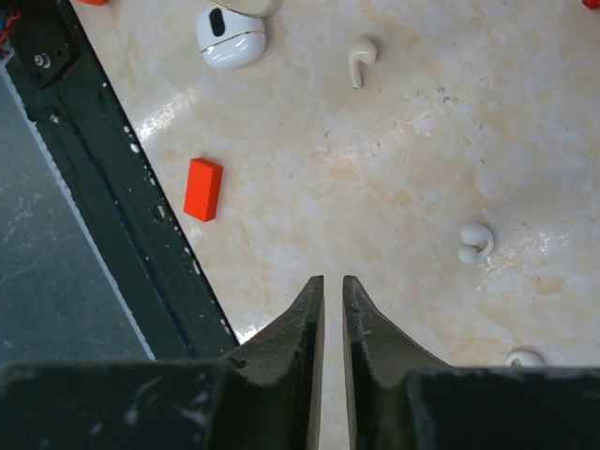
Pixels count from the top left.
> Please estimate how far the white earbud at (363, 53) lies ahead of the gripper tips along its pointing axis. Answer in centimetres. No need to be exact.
I'd say 18 centimetres.
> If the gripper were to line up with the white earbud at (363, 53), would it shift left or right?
Pretty sure it's right.
